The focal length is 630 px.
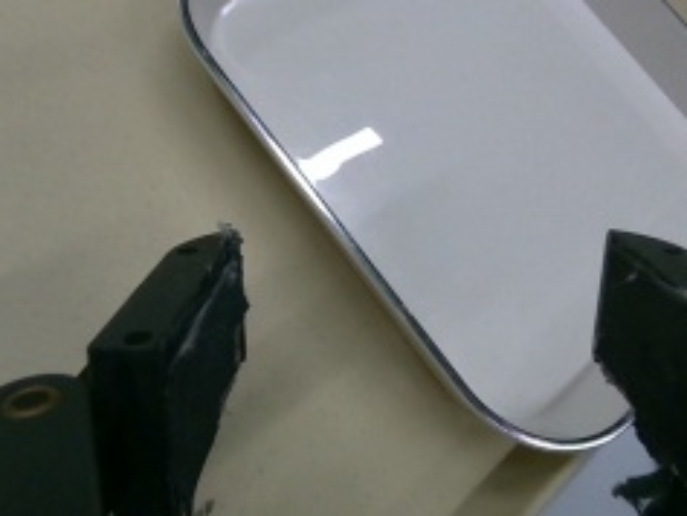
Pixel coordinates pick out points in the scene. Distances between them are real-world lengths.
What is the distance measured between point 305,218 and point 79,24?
74mm

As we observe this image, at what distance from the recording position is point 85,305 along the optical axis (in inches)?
5.25

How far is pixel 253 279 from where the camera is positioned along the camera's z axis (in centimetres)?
14.7

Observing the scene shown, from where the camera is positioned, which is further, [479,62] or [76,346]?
[479,62]

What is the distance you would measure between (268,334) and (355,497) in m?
0.04

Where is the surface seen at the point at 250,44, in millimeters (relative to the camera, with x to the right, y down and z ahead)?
(-25, -58, 170)

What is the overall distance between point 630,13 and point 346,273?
0.16 meters

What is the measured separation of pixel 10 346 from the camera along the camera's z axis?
126 millimetres

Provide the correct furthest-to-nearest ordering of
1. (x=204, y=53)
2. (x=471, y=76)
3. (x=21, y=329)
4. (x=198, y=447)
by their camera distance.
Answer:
(x=471, y=76)
(x=204, y=53)
(x=21, y=329)
(x=198, y=447)

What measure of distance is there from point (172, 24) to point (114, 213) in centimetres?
5.6

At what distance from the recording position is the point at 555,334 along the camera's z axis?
0.553 ft

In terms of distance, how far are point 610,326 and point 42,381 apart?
0.08 m

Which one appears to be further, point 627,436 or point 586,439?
point 627,436

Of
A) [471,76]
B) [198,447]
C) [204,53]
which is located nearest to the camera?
[198,447]

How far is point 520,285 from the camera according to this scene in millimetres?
171

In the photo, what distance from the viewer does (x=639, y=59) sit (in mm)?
225

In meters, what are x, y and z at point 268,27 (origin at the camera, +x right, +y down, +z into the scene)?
(-0.021, -0.065, 0.175)

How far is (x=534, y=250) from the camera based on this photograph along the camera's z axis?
0.18 meters

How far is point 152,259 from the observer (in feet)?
0.46

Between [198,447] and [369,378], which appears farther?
[369,378]

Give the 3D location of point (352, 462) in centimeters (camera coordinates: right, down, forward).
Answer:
(0.2, 4.5, 13.9)

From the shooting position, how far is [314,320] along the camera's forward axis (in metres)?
0.15

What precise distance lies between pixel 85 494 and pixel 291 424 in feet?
0.29
